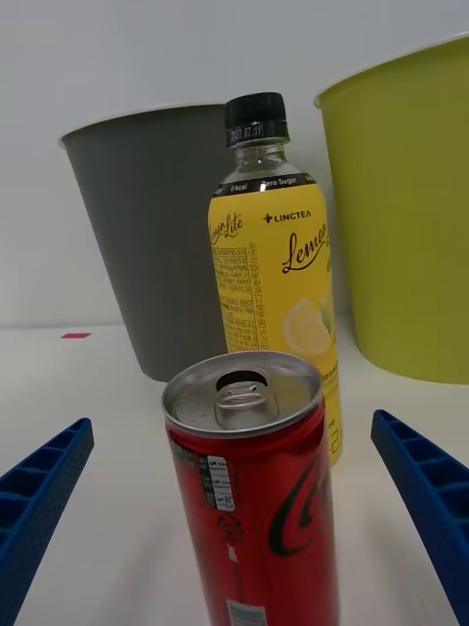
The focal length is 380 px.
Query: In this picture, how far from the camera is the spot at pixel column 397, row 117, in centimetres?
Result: 24.2 centimetres.
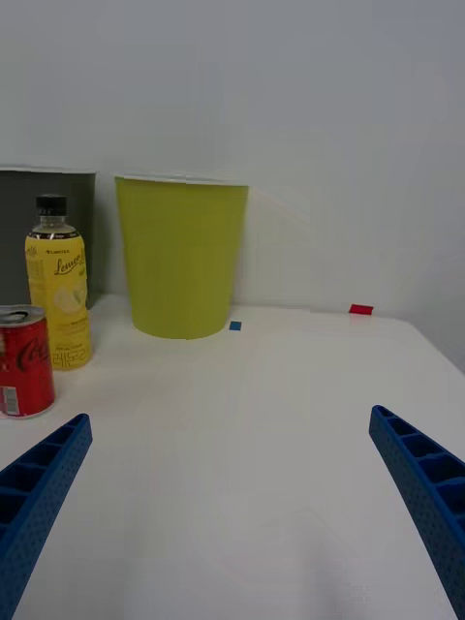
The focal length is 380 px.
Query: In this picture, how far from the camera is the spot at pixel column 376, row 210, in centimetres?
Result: 65.7 centimetres.
